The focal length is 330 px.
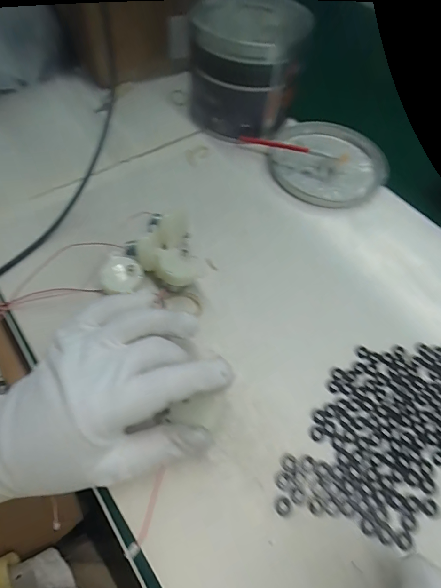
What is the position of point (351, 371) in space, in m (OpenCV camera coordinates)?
(0.103, 0.061, 0.255)

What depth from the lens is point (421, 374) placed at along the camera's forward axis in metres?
0.258

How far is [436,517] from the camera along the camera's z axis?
0.209 metres

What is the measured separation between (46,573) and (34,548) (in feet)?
0.077

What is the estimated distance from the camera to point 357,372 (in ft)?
0.837

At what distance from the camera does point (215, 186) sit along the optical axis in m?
0.348

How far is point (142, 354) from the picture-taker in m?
0.196

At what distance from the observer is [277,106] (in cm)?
35.8

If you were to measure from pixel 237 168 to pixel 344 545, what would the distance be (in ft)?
1.109

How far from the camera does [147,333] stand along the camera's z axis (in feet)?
0.681

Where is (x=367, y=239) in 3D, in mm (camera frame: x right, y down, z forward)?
(150, -55, 332)

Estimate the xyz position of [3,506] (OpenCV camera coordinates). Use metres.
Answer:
(-0.185, 0.182, 0.279)

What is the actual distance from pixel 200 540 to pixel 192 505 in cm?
1.9

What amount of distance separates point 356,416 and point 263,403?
7.0 centimetres

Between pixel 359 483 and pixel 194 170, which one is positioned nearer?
pixel 359 483

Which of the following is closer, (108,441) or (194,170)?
(108,441)

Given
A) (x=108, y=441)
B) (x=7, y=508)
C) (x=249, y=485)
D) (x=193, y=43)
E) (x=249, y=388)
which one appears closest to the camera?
(x=108, y=441)

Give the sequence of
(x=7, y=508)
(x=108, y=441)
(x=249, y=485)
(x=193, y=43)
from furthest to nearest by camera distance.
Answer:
(x=193, y=43) > (x=7, y=508) > (x=249, y=485) > (x=108, y=441)

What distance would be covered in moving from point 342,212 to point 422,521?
26.9cm

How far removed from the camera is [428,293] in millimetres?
301

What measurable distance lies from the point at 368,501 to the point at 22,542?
0.292 meters

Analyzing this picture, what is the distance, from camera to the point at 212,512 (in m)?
0.201

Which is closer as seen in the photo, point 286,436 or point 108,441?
point 108,441
